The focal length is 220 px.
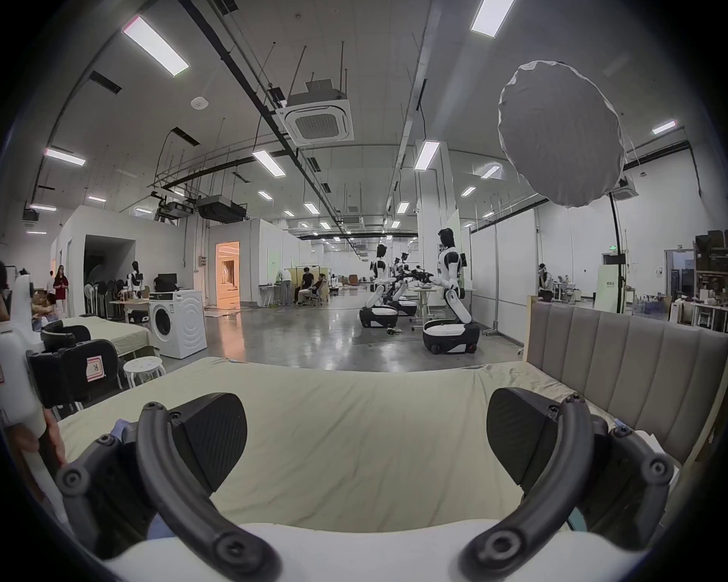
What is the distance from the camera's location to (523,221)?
2.278 m

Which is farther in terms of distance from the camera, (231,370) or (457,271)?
(457,271)

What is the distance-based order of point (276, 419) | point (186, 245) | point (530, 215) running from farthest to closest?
1. point (186, 245)
2. point (530, 215)
3. point (276, 419)

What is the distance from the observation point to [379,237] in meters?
8.392

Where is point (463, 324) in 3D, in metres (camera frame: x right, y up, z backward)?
(1.247, -0.424, -2.526)

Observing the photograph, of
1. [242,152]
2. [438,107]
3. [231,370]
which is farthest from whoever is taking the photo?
[242,152]

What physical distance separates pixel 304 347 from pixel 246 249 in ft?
18.301

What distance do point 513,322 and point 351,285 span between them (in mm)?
6143

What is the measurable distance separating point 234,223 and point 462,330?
26.178ft

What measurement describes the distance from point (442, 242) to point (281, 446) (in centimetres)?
273.0

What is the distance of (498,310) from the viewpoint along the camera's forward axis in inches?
121.51

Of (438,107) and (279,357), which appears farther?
(438,107)

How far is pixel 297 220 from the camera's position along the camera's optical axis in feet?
29.018

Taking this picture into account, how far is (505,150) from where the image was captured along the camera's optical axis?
1011 millimetres

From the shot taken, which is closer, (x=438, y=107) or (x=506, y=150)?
(x=506, y=150)

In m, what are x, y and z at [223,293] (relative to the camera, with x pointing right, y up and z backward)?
(-5.318, -0.109, -7.150)

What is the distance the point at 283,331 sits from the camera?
12.926ft

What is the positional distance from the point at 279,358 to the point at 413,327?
2449mm

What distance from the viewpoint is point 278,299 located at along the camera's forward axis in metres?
7.691

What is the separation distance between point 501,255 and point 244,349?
4145 mm

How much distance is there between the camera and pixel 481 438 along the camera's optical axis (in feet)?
1.622

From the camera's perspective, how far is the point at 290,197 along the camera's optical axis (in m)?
8.358

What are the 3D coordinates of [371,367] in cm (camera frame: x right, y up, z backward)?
(8.2, -84.4, -230.2)
